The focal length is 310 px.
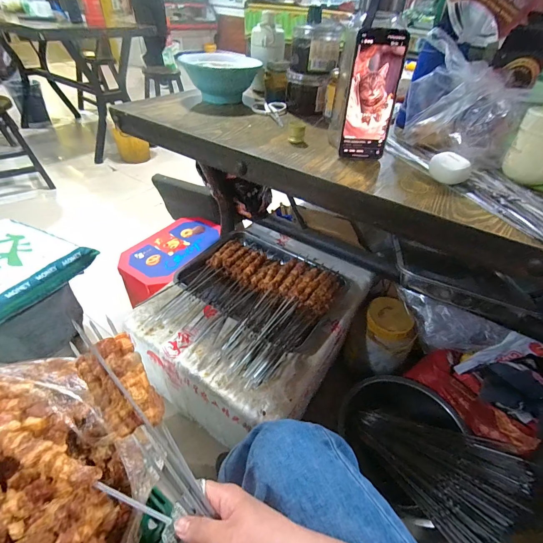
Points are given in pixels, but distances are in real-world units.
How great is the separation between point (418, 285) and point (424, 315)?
0.694 ft

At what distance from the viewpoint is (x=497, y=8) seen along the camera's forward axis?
0.492 metres

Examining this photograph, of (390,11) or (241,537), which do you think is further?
(390,11)

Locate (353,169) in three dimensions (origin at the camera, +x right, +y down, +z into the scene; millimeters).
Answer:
(125, -155, 467)

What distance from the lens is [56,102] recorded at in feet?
7.048

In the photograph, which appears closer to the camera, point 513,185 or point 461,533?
point 513,185

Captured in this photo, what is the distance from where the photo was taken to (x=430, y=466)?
0.709 m

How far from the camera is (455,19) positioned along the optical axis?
0.501 m

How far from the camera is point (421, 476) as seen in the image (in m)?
0.695

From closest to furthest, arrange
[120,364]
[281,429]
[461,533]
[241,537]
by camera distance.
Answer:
[241,537]
[120,364]
[281,429]
[461,533]

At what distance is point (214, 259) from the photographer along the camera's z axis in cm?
80.5

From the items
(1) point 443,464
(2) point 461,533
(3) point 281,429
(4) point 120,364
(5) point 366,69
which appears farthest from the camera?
(1) point 443,464

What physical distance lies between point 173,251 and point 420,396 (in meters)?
0.839

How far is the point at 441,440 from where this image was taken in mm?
754

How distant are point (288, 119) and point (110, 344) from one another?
51.2cm

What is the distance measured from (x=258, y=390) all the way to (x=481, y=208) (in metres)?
0.479

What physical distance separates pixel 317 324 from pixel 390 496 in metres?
0.437

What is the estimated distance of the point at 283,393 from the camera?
0.598 meters

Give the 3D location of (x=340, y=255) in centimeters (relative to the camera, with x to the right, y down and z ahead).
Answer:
(20.0, -4.6, 89.8)

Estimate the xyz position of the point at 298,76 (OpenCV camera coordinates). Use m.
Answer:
(0.056, -0.406, 0.640)

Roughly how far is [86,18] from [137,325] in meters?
1.642

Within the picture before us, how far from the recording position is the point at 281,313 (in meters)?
0.679
